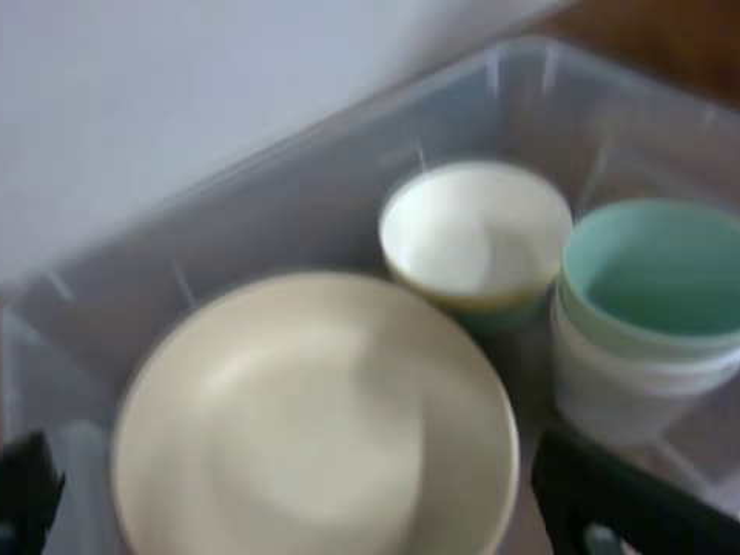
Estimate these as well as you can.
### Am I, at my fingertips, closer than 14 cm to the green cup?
no

